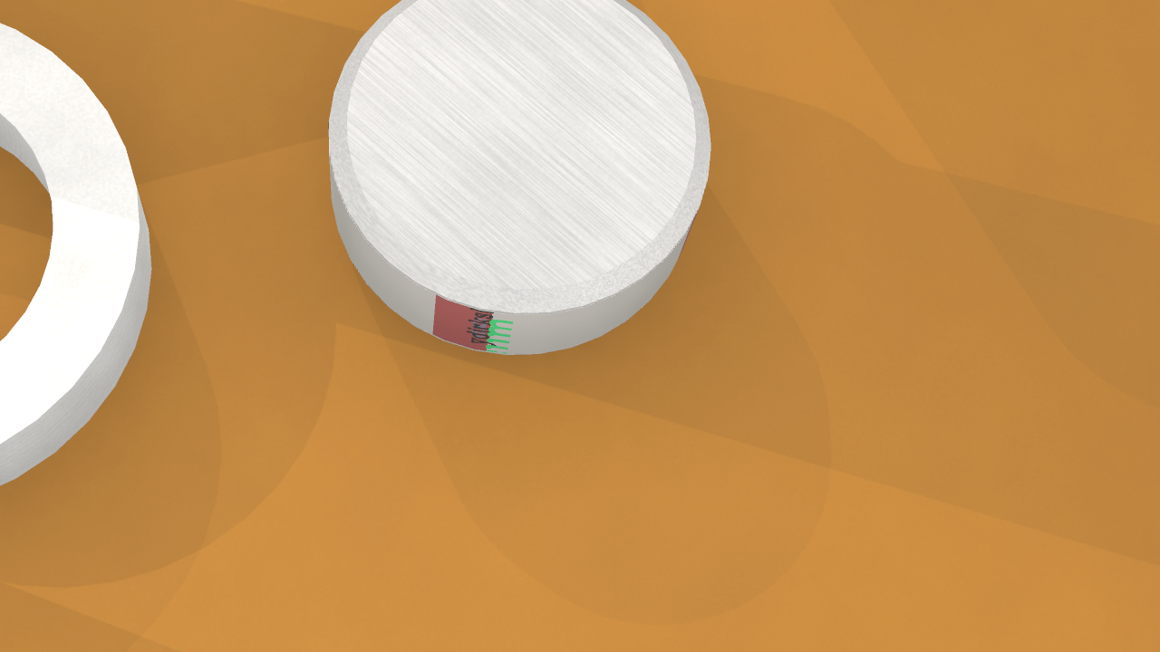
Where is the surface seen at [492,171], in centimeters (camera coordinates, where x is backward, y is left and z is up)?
(-41.4, 1.9, 3.4)

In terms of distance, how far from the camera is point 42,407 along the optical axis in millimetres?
397

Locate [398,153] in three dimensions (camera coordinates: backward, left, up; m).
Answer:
(-0.413, 0.039, 0.037)

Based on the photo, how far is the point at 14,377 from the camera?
399 mm

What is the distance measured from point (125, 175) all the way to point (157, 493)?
0.070 metres

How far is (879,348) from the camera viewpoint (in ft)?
1.466

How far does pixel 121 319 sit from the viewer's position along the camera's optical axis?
409 millimetres

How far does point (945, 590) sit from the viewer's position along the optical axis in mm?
428

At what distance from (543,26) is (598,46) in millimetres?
13

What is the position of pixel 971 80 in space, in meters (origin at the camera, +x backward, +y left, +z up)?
(-0.474, -0.097, 0.061)

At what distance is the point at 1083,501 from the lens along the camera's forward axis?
1.439ft

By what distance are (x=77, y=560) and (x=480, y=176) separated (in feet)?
0.394

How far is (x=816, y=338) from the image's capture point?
0.446m

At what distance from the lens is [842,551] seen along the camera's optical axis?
0.429 meters

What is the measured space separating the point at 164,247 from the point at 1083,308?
0.712ft

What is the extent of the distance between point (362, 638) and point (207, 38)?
150mm

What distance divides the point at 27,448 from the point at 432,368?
0.090 metres

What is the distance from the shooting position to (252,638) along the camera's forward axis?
409mm
